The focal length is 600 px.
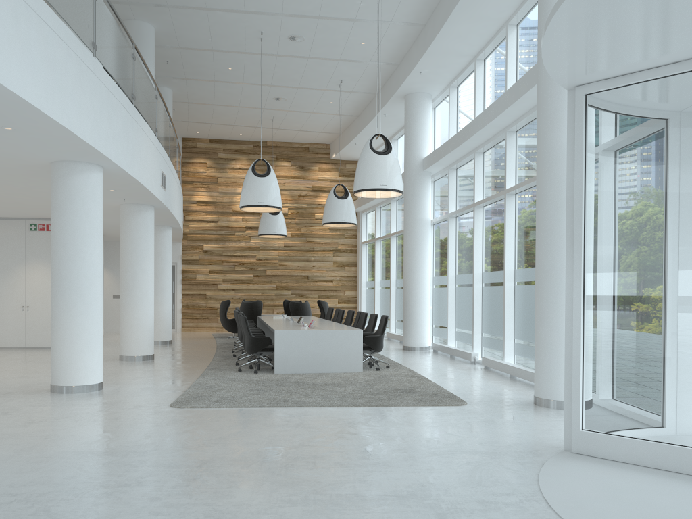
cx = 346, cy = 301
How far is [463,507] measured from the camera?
380 cm

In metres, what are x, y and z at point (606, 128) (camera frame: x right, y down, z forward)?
(2.15, -1.42, 4.95)

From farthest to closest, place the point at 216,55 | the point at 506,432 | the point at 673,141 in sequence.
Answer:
the point at 216,55 > the point at 506,432 > the point at 673,141

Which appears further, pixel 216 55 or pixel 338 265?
pixel 338 265

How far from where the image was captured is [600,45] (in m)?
4.25

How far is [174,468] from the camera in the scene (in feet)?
15.1

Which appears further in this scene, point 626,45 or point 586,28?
point 626,45

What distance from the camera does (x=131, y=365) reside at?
11057 mm

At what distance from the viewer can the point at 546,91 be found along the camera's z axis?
283 inches

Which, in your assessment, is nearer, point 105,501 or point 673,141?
point 105,501

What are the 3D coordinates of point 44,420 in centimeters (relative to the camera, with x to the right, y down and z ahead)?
(-317, 126, 630)

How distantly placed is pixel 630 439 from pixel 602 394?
16.1 inches

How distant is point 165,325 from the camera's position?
1565cm

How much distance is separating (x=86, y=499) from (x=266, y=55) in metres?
11.7

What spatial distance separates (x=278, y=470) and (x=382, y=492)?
2.98ft

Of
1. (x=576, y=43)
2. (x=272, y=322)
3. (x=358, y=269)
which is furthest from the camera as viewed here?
(x=358, y=269)

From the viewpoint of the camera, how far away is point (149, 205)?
12.0 m

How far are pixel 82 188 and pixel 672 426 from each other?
7.36 m

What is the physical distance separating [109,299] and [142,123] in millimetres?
12034

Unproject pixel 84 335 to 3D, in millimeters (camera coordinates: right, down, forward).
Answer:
(-3513, 464, 8060)

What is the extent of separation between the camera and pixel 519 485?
425 centimetres

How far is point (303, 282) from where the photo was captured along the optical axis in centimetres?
2131

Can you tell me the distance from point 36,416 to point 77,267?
227 centimetres
